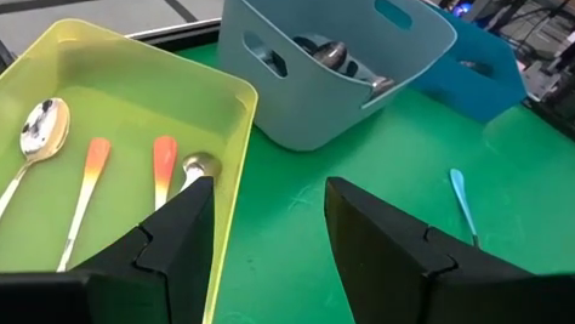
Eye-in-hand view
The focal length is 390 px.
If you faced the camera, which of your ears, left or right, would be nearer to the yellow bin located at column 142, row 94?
Right.
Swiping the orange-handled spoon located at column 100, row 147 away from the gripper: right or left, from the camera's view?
Left.
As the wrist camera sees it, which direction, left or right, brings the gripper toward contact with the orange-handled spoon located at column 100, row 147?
Left.
